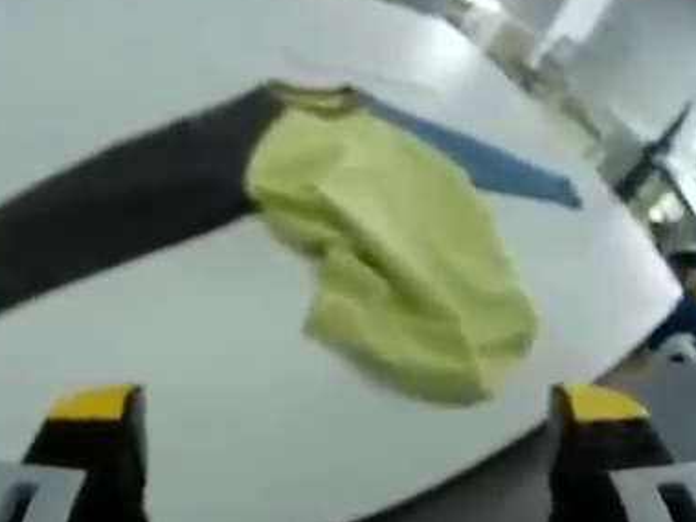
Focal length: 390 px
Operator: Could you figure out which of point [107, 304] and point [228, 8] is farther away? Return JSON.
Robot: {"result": "point [228, 8]"}
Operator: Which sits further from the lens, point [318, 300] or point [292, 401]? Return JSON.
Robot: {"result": "point [318, 300]"}
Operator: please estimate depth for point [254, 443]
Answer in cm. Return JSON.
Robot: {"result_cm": 22.2}
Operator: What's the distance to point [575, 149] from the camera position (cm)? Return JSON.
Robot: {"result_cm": 84.6}
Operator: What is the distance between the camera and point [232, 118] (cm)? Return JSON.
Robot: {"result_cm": 39.3}
